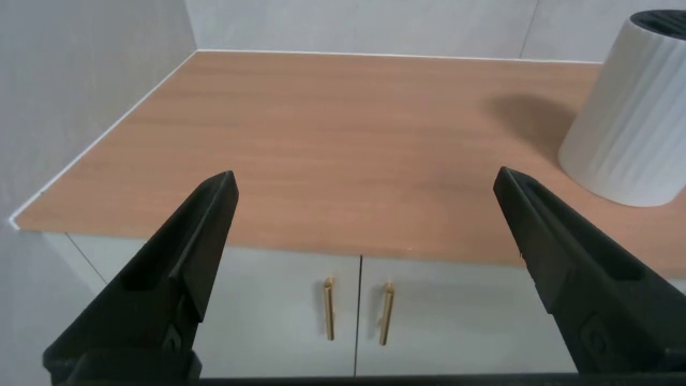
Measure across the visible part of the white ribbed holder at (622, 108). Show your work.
Physical span ≈ 21.1 cm
Endpoints: (622, 27), (622, 204)
Span in the image = 204 - 27 = 177 px
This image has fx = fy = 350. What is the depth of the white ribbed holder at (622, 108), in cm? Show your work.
Depth = focal length * physical span / span in the image = 350 * 21.1 / 177 = 41.7 cm
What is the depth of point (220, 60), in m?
0.773
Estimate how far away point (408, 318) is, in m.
0.516
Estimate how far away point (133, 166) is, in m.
0.494
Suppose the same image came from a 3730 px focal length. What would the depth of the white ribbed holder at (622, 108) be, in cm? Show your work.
Depth = focal length * physical span / span in the image = 3730 * 21.1 / 177 = 444.6 cm
